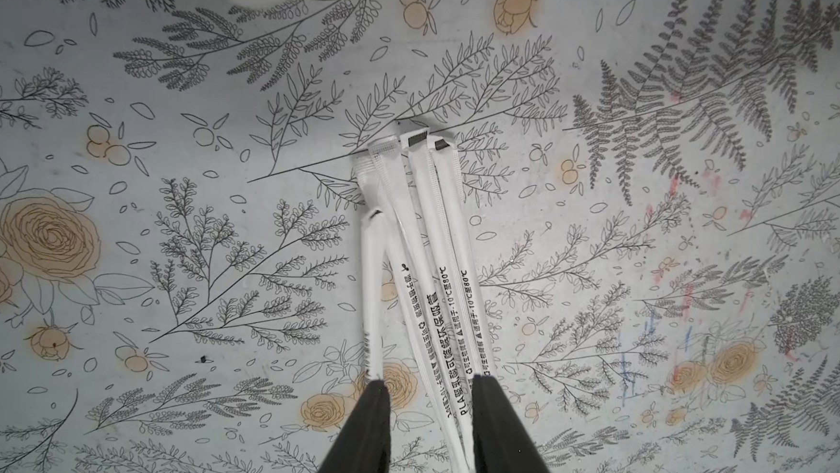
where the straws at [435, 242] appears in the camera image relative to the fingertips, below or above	above
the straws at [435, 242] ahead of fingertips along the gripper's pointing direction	8 cm
